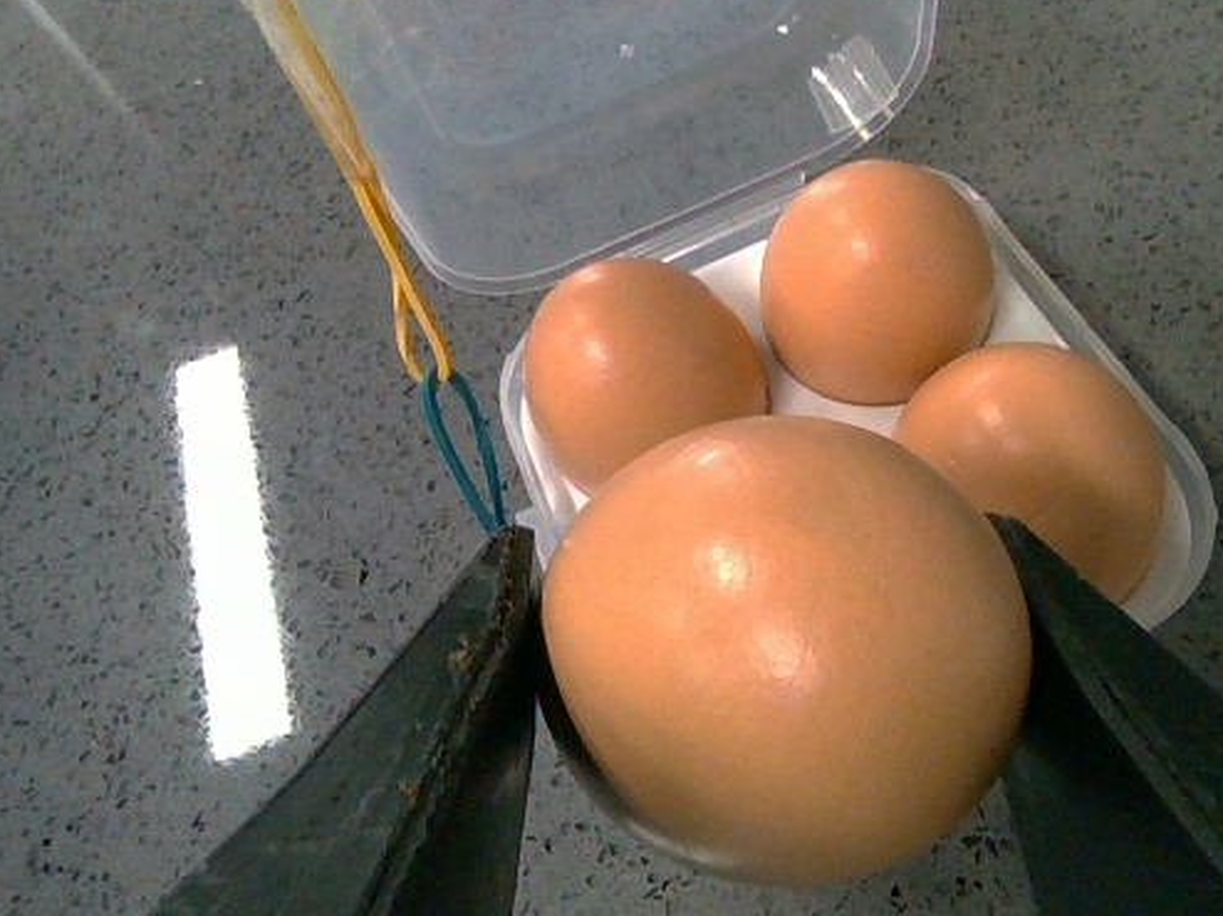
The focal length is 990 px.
1. Please work out how wide the egg is. In centimetres, please. Return JSON.
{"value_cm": 3.9}
2. which one closer to camera, the egg or the box? Return JSON.
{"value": "egg"}
